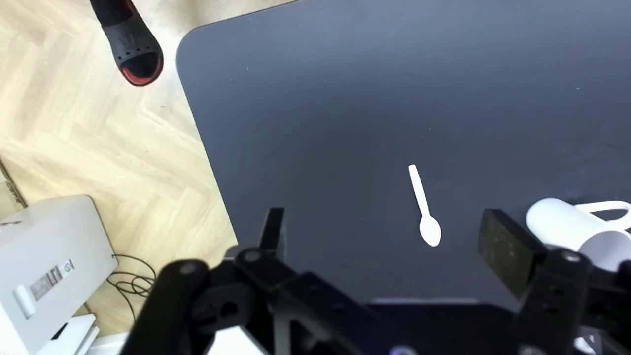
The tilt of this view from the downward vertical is 19°.
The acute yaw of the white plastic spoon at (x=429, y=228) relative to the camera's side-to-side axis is 65°.
